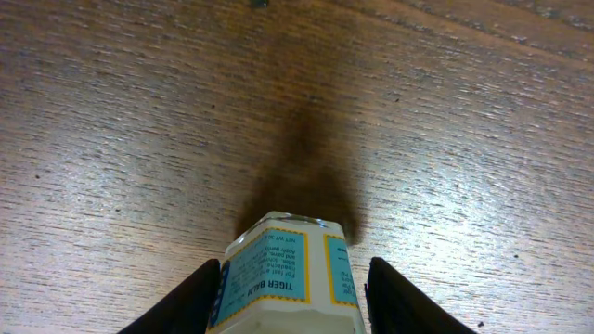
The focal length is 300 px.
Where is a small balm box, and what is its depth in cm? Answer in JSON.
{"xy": [283, 277], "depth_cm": 6.9}
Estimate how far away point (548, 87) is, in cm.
7.2
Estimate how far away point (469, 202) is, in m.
0.090
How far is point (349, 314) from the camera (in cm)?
6.8
